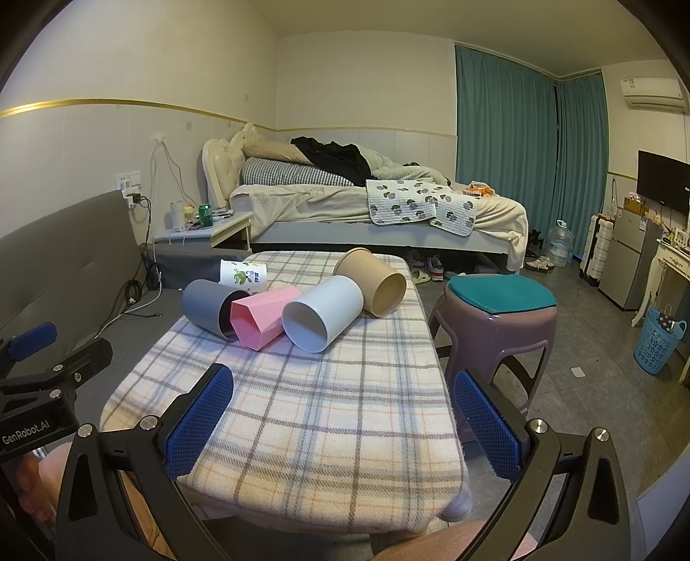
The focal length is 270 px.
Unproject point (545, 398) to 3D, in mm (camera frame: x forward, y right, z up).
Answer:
(767, 798, -428)

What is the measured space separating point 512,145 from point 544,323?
3.127m

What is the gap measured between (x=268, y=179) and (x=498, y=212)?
1506 mm

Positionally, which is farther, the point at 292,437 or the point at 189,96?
the point at 189,96

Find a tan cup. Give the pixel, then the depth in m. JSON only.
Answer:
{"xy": [372, 280], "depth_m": 0.369}

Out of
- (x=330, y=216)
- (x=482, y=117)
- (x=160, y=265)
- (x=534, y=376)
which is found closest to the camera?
(x=534, y=376)

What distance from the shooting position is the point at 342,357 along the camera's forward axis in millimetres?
318

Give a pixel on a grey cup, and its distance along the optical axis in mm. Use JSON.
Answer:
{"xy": [207, 310], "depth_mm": 316}

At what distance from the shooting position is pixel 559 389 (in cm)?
78.8

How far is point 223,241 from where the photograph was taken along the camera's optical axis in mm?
1315

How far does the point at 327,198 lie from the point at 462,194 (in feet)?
2.781

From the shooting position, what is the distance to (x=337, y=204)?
1523 mm

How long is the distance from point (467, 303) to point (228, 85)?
221.4 centimetres

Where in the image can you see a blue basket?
(658, 340)

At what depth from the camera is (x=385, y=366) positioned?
30.3 cm

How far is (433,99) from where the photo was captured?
2326 millimetres

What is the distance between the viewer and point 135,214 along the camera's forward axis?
3.029 ft

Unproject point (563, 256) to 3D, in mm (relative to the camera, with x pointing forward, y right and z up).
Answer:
(2047, 2278, 349)

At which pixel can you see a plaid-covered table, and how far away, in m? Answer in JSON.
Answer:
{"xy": [323, 409], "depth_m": 0.244}

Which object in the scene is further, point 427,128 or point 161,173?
point 427,128

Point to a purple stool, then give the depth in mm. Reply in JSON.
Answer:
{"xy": [496, 319], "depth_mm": 487}

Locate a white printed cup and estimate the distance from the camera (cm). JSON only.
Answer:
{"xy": [243, 271], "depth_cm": 42.5}

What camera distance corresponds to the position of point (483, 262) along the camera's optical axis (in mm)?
1881
